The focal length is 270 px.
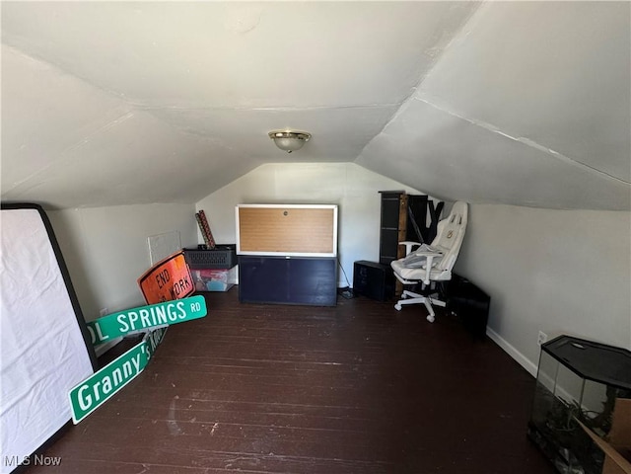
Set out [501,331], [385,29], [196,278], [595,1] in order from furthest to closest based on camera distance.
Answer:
[196,278]
[501,331]
[385,29]
[595,1]

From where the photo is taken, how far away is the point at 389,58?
92cm

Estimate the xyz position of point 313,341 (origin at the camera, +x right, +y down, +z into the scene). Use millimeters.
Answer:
(-23, 978, 2557)

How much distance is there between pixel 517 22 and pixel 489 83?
253 millimetres

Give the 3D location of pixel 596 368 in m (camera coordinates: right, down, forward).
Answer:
(1.34, 0.63, 1.29)

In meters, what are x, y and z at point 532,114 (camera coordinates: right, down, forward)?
(0.77, -0.43, 0.96)

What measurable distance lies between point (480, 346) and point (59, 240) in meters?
3.51

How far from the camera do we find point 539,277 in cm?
201

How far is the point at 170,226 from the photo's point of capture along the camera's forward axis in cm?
326

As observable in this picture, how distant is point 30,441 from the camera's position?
141cm

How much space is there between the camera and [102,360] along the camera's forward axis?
87.7 inches

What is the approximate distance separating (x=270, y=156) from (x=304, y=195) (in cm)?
93

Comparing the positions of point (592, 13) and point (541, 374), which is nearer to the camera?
point (592, 13)

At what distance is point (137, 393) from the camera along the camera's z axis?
1.89 m

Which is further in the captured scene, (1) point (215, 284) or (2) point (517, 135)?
(1) point (215, 284)

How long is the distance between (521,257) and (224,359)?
2571mm

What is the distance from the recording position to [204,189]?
3.44 meters

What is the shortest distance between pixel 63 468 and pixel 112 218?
177 centimetres

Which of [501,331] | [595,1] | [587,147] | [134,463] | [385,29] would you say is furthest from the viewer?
[501,331]

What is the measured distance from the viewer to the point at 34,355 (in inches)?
59.5

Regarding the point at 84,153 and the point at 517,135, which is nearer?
the point at 517,135

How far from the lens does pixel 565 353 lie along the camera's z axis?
143 centimetres

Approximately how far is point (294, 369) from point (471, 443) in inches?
48.3
